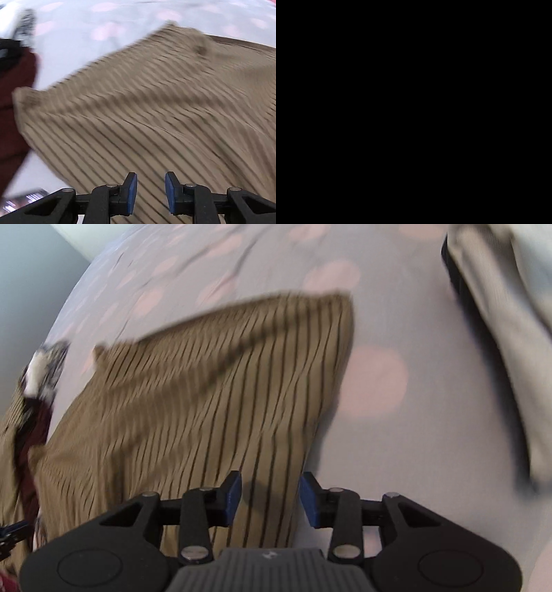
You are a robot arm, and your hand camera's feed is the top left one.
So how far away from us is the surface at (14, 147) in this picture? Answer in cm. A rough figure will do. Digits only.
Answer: 23
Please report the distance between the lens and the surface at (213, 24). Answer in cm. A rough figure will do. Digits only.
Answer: 48
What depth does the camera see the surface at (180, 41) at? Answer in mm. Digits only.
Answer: 352
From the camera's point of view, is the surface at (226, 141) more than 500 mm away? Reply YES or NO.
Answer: NO
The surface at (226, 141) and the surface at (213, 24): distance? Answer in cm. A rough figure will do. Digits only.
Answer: 37
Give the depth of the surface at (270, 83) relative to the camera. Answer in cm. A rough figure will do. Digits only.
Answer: 33
